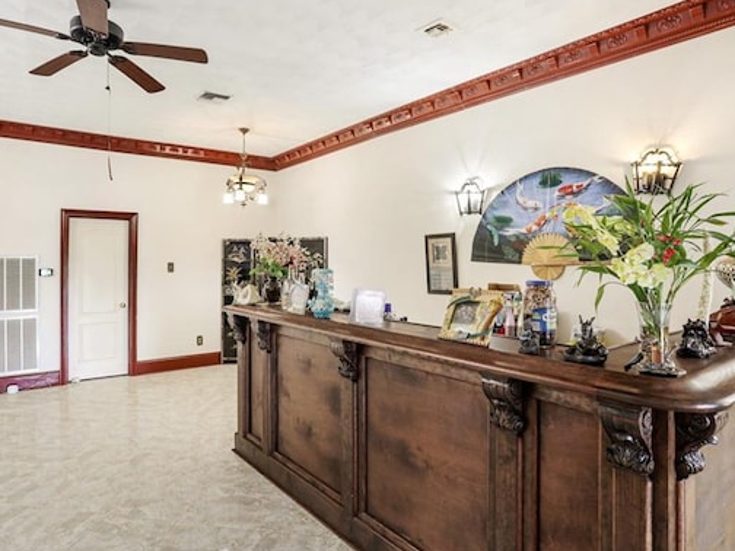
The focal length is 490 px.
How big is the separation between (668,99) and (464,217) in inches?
68.7

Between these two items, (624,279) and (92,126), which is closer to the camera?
(624,279)

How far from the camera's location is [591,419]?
1.57m

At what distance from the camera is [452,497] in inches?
80.7

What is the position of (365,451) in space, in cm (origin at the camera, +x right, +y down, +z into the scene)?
(-1, 89, 249)

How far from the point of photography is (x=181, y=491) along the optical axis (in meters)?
3.08

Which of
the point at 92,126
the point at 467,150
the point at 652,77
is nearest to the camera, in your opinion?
the point at 652,77

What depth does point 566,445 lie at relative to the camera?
5.40 ft

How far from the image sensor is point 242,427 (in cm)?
368

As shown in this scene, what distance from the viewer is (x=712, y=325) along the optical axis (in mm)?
1997

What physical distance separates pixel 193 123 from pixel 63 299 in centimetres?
257

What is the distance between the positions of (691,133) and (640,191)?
1.40ft

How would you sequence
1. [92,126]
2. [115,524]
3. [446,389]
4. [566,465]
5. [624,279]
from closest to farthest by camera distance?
[624,279]
[566,465]
[446,389]
[115,524]
[92,126]

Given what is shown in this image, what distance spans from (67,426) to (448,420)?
3787 mm

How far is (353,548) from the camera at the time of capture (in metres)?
2.49

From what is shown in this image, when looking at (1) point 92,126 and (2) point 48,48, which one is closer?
(2) point 48,48

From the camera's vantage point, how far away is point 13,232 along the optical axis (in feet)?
17.2

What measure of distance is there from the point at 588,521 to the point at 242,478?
2.37 m

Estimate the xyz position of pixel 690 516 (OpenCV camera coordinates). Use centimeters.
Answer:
(93, 70, 148)

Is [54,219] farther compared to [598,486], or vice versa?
[54,219]

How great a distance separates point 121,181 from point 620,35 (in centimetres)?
546

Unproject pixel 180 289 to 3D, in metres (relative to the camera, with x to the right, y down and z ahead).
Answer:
(-2.55, 0.19, 6.50)

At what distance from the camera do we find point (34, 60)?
143 inches
